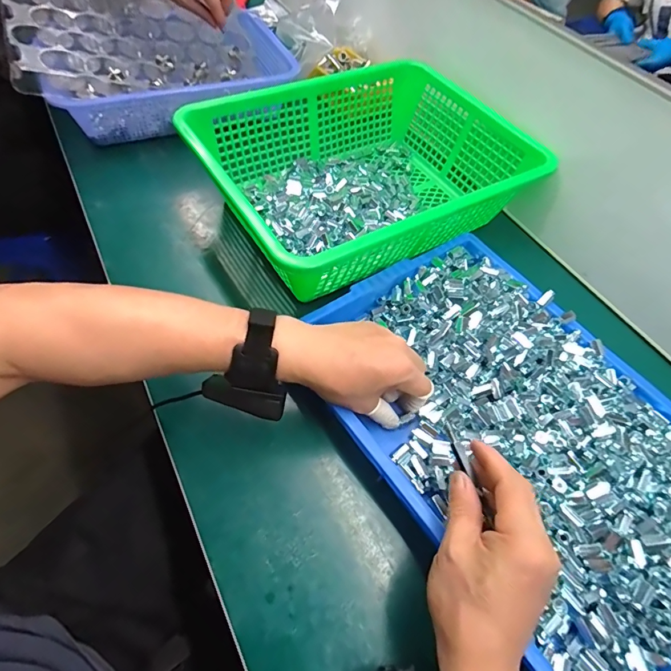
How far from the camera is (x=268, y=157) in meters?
0.607

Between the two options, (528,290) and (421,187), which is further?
(421,187)

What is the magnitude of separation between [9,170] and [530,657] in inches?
41.65

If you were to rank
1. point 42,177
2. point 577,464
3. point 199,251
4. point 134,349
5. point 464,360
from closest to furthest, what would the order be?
point 134,349, point 577,464, point 464,360, point 199,251, point 42,177

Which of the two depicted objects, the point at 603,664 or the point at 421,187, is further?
the point at 421,187

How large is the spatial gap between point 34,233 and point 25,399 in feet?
1.287

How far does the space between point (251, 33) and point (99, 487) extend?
75.3cm

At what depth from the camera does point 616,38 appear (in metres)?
1.054

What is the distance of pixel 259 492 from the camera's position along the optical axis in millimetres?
388

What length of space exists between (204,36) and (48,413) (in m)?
0.897

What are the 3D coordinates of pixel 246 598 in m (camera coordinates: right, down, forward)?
(-0.071, 0.210, 0.337)

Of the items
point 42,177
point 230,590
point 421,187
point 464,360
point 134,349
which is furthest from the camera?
point 42,177

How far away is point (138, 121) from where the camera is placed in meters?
0.625

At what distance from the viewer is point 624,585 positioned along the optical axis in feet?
1.109

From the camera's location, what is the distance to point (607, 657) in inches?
12.86

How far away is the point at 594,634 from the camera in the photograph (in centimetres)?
32.8

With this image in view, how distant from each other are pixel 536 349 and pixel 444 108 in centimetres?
40.7

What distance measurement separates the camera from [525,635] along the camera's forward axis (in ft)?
0.870

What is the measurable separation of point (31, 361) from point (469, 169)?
1.940 feet

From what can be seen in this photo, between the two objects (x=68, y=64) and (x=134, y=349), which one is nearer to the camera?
(x=134, y=349)

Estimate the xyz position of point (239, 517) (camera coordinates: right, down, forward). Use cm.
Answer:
(-8.4, 16.1, 37.2)

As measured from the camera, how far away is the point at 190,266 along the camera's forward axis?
52.7cm

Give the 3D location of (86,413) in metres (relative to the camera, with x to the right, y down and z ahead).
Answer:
(-0.623, 0.196, 1.055)
